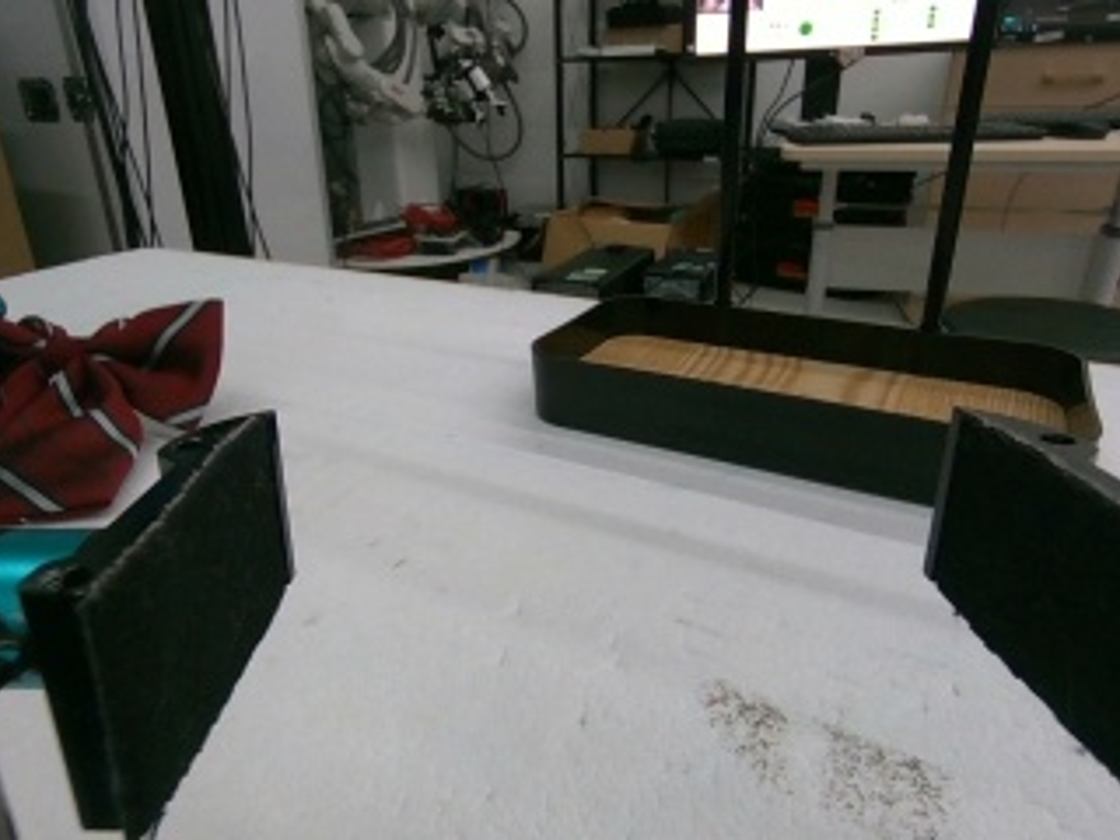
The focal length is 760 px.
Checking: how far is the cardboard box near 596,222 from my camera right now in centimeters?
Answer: I'd estimate 261.9 centimetres.
